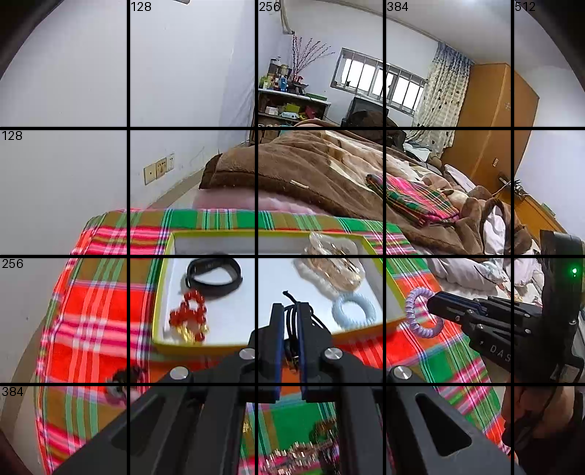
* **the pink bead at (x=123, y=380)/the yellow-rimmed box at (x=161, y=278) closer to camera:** The pink bead.
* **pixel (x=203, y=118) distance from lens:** 1.197 meters.
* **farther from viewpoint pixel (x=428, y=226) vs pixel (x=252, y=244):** Pixel (x=428, y=226).
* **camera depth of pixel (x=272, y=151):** 0.556 meters.
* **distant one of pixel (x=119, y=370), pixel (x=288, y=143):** Pixel (x=288, y=143).
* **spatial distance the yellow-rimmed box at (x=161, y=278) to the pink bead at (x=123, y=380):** 0.112 meters.
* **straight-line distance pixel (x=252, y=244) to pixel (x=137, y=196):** 0.937 meters.
